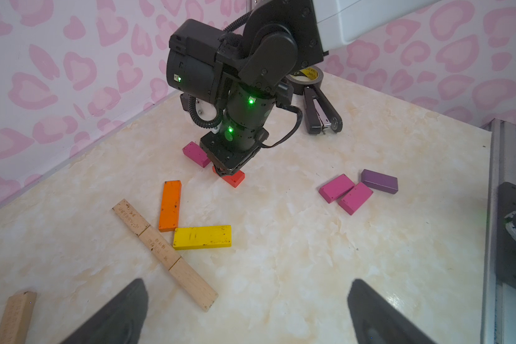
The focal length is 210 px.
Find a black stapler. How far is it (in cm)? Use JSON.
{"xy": [321, 110], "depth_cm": 49.0}
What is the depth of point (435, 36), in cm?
49.3
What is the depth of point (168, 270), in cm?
30.5
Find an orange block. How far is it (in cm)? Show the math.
Location: (169, 205)
Edge pixels: (167, 231), (173, 180)
Span in the image = sqrt((173 - 167)**2 + (231 - 180)**2) = 51 px
Physical span ~ 8.8 cm
Depth = focal length * physical span / span in the image = 210 * 8.8 / 51 = 36.2 cm
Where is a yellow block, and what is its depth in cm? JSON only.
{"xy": [203, 237], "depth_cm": 33.1}
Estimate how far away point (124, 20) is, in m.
0.437
